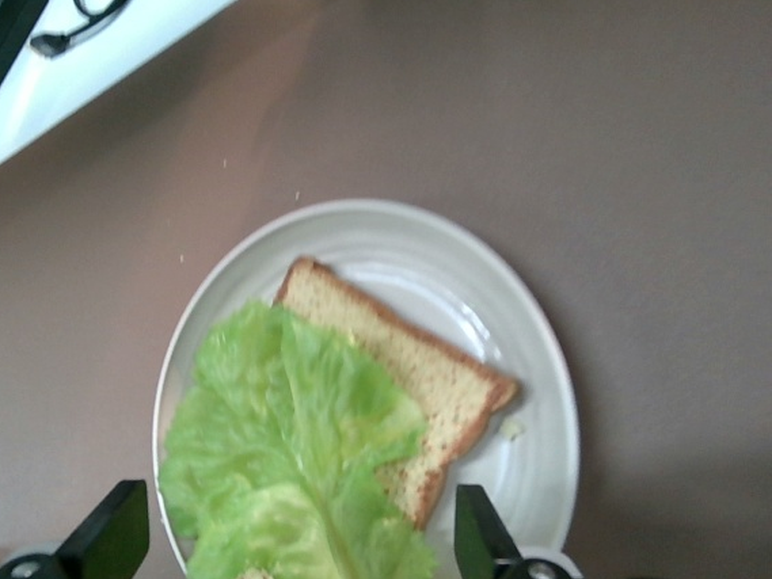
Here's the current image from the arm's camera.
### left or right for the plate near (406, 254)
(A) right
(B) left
(A) right

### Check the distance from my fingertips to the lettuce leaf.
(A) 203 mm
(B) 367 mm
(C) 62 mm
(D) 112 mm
(C) 62 mm

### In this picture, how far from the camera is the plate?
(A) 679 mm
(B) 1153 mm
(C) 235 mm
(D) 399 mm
(C) 235 mm

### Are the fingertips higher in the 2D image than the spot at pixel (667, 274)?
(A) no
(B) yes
(A) no

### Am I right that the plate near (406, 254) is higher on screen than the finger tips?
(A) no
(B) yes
(B) yes

